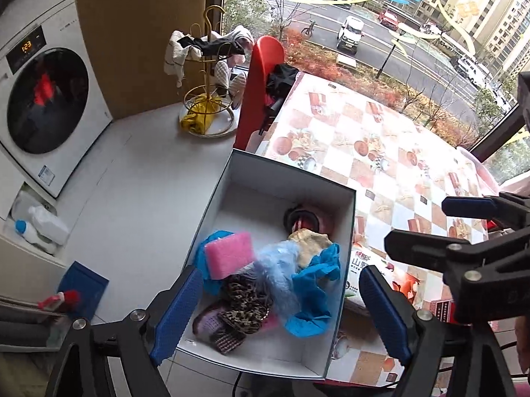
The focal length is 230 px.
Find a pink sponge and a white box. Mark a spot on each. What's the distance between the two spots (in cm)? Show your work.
Pink sponge: at (227, 255), depth ~ 25.2 cm
White box: at (256, 188), depth ~ 40.7 cm
Difference in the image plane ~ 9.1 cm
Depth difference = 40.7 - 25.2 = 15.5 cm
Total distance = sqrt(difference in the image plane**2 + depth difference**2) = sqrt(9.1**2 + 15.5**2) = 18.0 cm
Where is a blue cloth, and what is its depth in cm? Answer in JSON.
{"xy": [311, 321], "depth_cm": 26.0}
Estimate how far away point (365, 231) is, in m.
0.430
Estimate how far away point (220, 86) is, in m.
1.106
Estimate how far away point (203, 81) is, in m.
1.080
